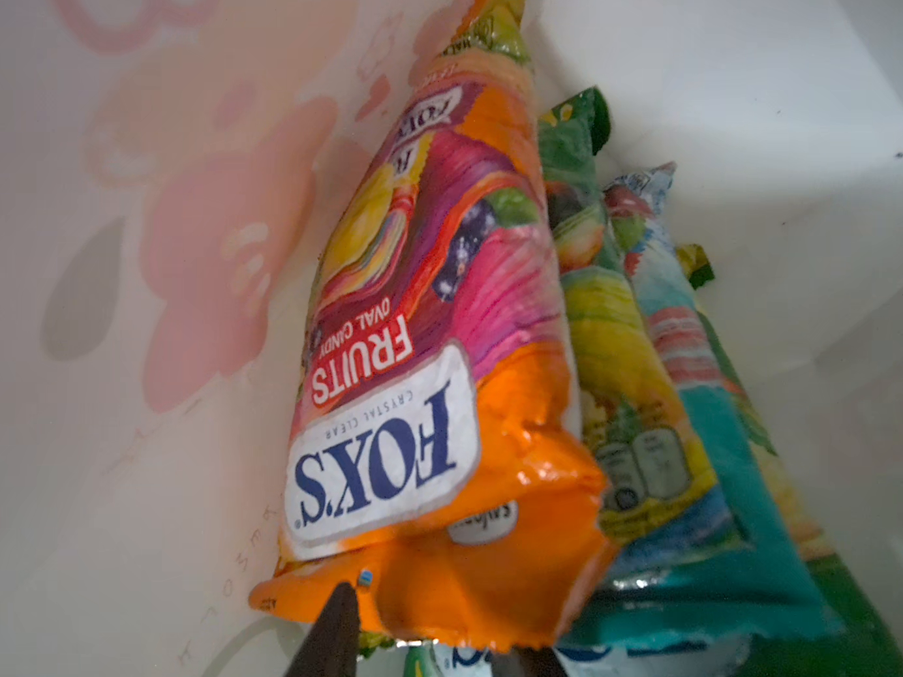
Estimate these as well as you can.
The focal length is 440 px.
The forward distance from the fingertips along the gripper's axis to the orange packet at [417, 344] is 33 mm.
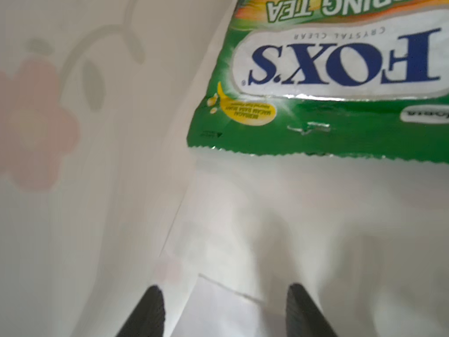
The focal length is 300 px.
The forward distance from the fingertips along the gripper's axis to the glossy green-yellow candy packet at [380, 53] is 54 mm.
